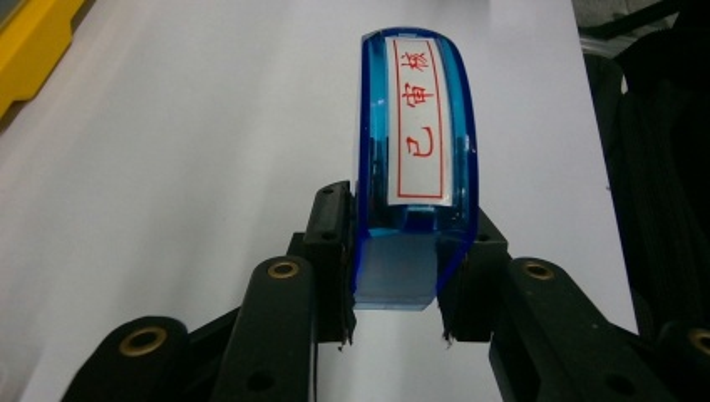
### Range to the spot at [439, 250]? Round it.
Depth: 0.07 metres.

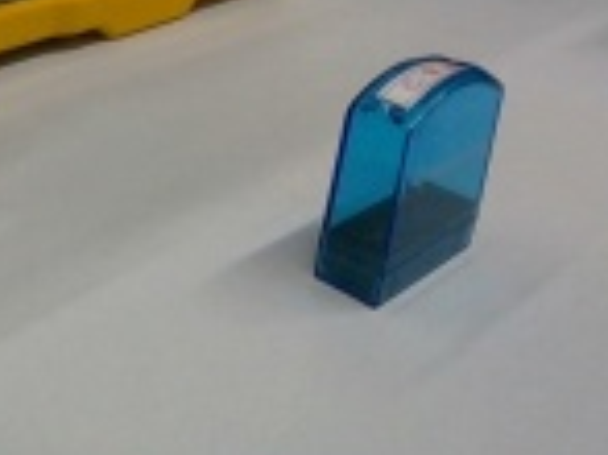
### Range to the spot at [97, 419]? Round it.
Depth: 0.20 metres.

